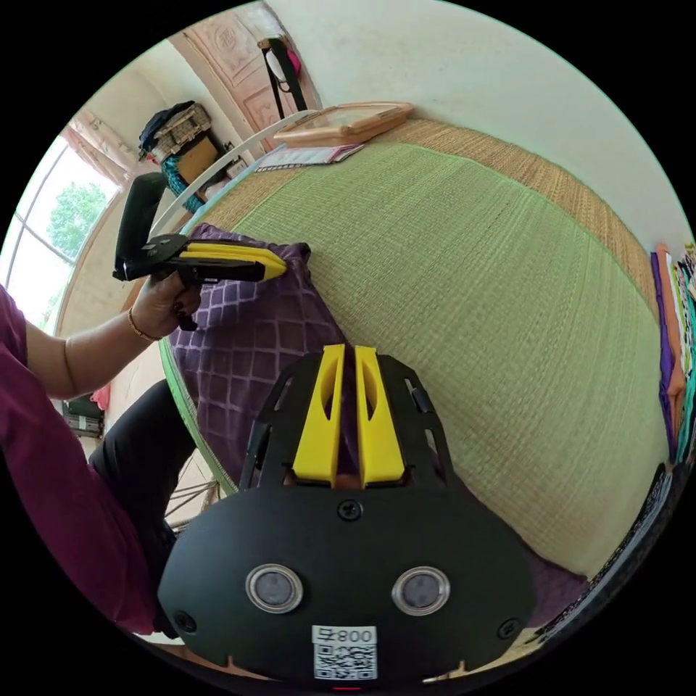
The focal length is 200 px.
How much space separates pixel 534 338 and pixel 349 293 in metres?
0.290

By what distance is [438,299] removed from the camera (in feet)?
0.901

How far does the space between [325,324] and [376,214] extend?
0.848 feet

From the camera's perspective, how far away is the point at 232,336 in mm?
296

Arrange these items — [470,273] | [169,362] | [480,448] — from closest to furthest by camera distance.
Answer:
[480,448]
[470,273]
[169,362]

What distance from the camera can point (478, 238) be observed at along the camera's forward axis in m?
0.281

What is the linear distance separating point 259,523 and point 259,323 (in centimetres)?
29.0

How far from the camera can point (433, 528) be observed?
4.0cm

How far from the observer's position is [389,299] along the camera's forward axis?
0.293 metres

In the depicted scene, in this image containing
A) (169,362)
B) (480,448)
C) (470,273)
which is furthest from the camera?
(169,362)

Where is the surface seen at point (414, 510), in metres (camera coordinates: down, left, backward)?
(0.043, -0.017, -0.045)

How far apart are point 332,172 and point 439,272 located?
17.29 inches

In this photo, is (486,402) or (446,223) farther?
(446,223)

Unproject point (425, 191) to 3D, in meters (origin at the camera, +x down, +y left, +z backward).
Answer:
(-0.340, -0.155, -0.331)

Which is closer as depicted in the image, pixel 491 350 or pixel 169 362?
pixel 491 350

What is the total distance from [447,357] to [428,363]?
2.7 cm

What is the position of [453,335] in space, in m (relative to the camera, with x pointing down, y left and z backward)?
(-0.026, -0.137, -0.257)

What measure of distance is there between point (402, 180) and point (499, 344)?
413mm

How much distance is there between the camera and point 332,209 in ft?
1.240

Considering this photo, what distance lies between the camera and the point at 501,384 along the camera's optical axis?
22.5 cm

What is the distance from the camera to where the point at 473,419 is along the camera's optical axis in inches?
8.86

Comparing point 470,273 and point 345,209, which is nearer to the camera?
point 470,273

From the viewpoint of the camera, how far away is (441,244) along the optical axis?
29.5cm
